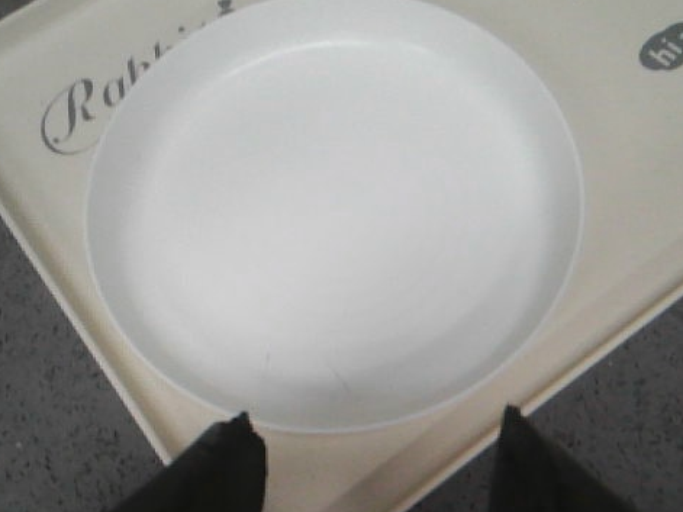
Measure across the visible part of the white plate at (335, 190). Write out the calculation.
Real size ~ 18.3 cm
Edge pixels: (87, 213), (580, 213)
Size in pixels = 580 - 87 = 493 px
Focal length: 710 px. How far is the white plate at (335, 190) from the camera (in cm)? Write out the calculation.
Depth = focal length * real size / size in pixels = 710 * 18.3 / 493 = 26.4 cm
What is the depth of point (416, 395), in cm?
25.2
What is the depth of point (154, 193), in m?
0.286
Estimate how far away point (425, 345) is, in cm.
26.3
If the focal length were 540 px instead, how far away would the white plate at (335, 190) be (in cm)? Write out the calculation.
Depth = focal length * real size / size in pixels = 540 * 18.3 / 493 = 20.0 cm
